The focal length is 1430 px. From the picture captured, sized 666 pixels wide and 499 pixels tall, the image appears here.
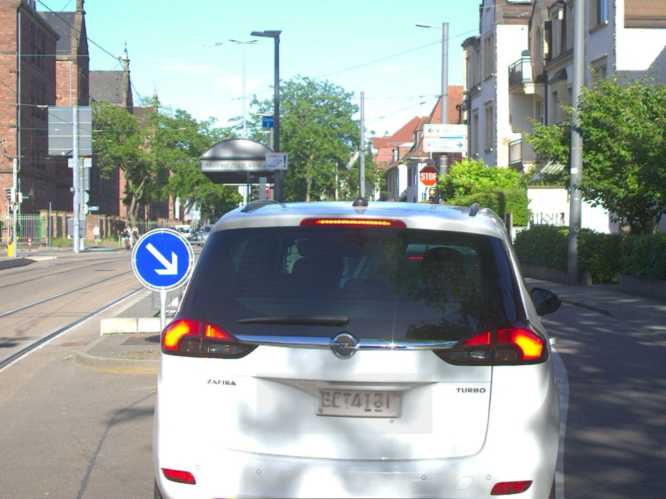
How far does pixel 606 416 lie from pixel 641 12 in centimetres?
3962

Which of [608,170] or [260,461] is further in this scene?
[608,170]

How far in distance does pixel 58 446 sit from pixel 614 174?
26511 millimetres

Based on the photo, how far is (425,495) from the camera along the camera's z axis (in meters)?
5.70

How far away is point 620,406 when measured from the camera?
12.5 meters

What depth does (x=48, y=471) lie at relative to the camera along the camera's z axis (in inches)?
350

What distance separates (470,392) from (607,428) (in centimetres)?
574

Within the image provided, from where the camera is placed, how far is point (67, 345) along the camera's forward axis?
1792 cm

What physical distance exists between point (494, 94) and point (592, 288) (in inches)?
1573

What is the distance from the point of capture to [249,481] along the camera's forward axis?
581 cm

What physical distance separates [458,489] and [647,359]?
454 inches

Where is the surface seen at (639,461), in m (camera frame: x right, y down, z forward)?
(2.09, 1.44, 9.73)

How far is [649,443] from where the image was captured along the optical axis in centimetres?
1055

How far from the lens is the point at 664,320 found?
924 inches

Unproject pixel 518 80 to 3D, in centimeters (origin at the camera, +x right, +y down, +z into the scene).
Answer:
(868, -786, 6677)

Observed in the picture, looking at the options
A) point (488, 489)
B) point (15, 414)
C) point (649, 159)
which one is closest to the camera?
point (488, 489)

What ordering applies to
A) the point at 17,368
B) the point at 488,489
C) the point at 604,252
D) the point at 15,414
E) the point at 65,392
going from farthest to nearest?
the point at 604,252 > the point at 17,368 > the point at 65,392 > the point at 15,414 > the point at 488,489

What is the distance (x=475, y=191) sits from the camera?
56.6 m

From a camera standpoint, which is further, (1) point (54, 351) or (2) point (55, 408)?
(1) point (54, 351)

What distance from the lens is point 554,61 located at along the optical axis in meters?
65.9

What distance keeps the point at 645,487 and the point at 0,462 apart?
4057 millimetres

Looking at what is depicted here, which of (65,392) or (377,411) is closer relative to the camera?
(377,411)

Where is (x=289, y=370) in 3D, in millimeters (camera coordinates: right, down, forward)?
(-176, 494, 5847)
